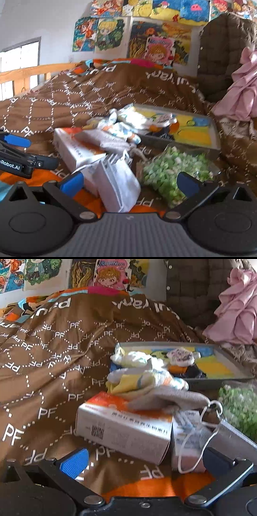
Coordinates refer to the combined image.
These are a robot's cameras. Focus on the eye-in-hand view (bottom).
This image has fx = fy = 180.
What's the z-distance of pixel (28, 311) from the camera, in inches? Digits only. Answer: 31.2
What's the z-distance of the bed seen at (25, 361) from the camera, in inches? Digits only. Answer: 15.0
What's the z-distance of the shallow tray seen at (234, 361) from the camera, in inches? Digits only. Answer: 18.7
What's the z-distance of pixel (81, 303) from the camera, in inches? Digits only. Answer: 26.2
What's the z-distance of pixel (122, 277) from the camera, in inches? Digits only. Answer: 41.0
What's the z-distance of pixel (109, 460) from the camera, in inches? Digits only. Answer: 8.2
